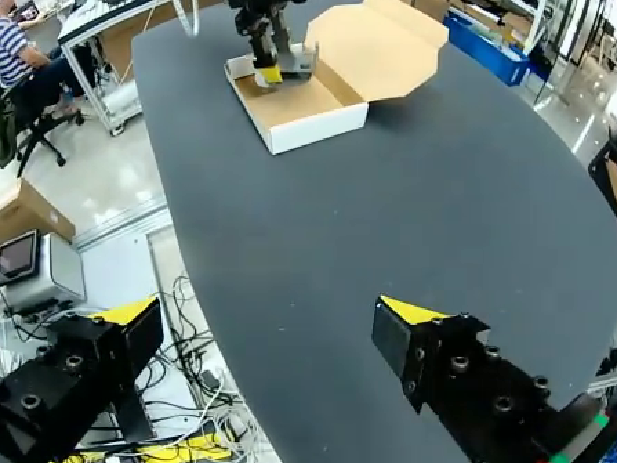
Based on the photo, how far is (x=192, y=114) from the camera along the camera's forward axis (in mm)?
392

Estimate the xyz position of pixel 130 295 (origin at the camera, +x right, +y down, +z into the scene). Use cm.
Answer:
(-64.3, 25.1, 91.0)

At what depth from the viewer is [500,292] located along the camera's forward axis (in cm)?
27.8

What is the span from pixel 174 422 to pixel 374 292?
2.866 feet

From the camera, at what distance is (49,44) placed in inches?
53.43

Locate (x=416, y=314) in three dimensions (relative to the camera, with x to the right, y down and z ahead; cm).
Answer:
(3.7, 2.9, 9.3)

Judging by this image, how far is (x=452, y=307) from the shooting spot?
271 millimetres

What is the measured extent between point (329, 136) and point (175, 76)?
1.069 feet

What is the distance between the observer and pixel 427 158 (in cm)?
36.1

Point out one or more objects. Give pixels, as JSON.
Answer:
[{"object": "box", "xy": [302, 109]}]

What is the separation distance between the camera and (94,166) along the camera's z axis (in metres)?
1.274

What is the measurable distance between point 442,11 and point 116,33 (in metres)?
2.427

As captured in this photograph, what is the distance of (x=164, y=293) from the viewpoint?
97.9 cm

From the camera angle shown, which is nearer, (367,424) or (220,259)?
(367,424)

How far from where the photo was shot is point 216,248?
0.970 feet

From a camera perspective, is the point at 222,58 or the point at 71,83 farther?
the point at 71,83

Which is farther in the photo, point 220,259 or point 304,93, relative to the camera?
point 304,93

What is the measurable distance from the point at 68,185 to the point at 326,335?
1694 mm
